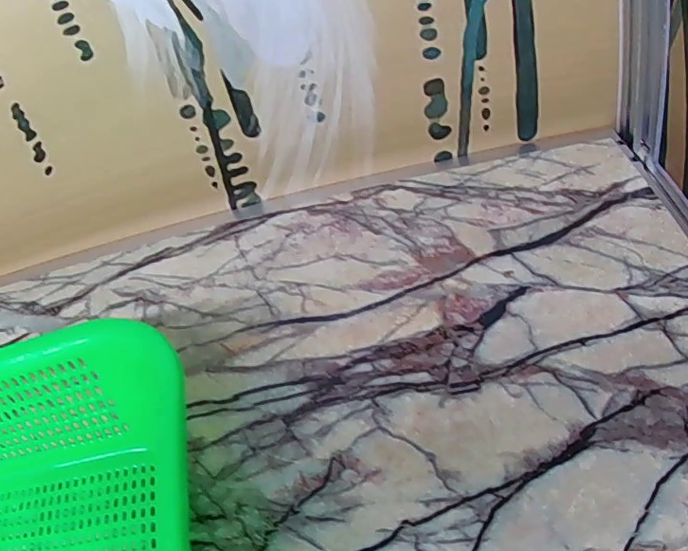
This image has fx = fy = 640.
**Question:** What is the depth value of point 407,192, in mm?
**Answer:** 555 mm.

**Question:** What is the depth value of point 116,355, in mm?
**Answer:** 368 mm.

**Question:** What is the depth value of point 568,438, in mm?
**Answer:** 361 mm.

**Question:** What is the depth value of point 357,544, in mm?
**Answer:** 340 mm.

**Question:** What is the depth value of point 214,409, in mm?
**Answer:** 427 mm.

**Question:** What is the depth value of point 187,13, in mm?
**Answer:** 474 mm.

